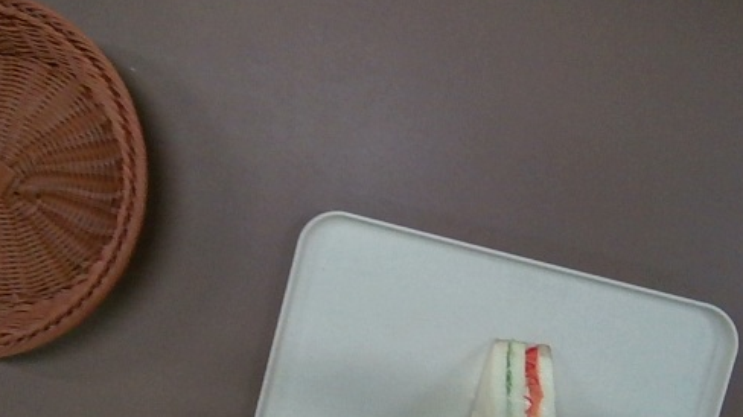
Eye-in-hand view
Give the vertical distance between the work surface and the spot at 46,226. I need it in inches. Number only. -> 0.6
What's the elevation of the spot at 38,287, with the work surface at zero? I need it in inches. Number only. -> 0.7
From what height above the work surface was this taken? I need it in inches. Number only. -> 20.0
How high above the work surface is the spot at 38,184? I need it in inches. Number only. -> 0.7
